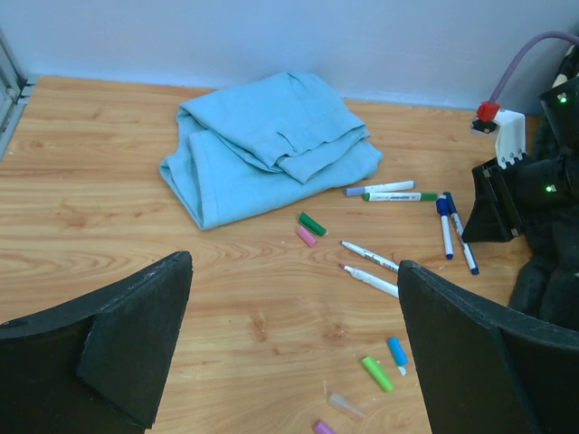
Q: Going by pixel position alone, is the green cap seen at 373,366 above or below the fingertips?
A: The green cap seen at 373,366 appears below the fingertips in the shot.
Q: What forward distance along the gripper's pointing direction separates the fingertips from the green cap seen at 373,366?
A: 4.4 cm from the fingertips.
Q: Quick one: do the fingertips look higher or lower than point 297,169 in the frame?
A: In the frame, the fingertips appear lower than point 297,169.
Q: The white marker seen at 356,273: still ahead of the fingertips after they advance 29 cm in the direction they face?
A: No
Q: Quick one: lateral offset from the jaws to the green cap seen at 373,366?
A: Estimate: 8.5 cm to the right.
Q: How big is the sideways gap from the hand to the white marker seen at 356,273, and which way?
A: Should be 7.6 cm to the right.
